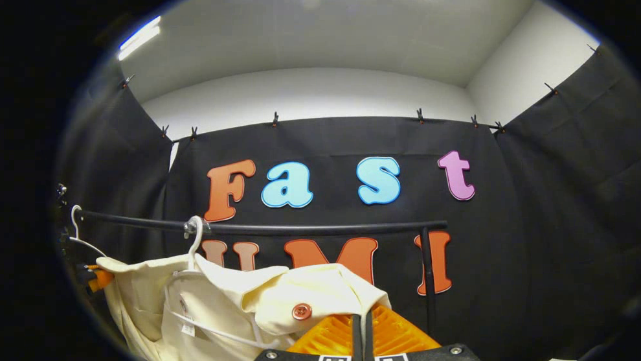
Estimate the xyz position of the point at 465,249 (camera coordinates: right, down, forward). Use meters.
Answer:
(0.654, 0.347, 0.724)

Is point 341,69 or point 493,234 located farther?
point 341,69

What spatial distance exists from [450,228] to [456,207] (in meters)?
0.133

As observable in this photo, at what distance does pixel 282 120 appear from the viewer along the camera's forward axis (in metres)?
1.262

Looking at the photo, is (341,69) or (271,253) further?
(341,69)

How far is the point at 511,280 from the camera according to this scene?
1.948 feet

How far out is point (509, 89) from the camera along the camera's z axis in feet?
5.336

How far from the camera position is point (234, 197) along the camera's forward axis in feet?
3.183

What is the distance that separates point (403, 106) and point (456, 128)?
1116 millimetres

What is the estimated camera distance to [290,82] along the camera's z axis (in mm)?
2291

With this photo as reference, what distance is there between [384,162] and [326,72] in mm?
2140

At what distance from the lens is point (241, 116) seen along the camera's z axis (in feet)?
6.320

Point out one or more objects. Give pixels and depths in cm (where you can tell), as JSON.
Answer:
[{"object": "round reddish-brown button", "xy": [301, 311]}, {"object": "jacket", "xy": [213, 326]}, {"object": "label", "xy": [187, 326]}, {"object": "rail", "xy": [264, 229], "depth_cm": 31.1}]

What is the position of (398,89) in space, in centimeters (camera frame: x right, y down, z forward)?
(91.5, -134.4, 226.0)

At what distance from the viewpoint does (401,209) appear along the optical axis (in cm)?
85.7

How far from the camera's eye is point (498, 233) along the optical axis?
28.93 inches

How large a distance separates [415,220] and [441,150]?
51.6 cm

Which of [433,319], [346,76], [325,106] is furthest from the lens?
[346,76]
